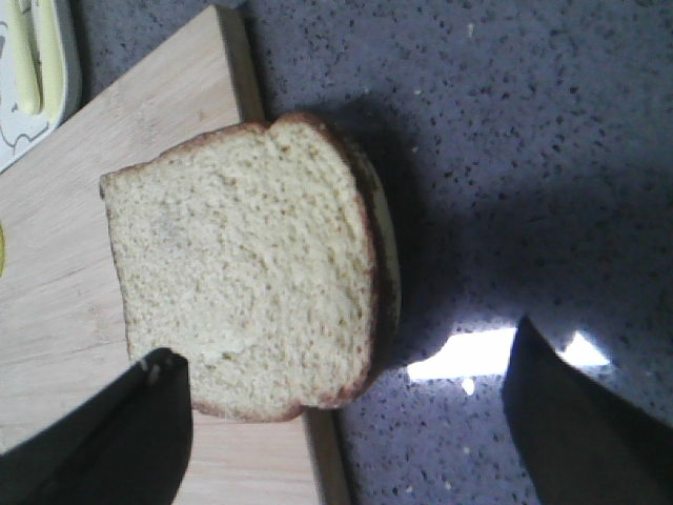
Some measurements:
- more distant: the spot at pixel (617, 181) or the spot at pixel (428, 369): the spot at pixel (428, 369)
- the spot at pixel (229, 383)/the spot at pixel (490, 152) closer to camera: the spot at pixel (490, 152)
- depth to the spot at pixel (390, 83): 19.2 centimetres
- measured depth of the spot at pixel (352, 225): 16.9 centimetres
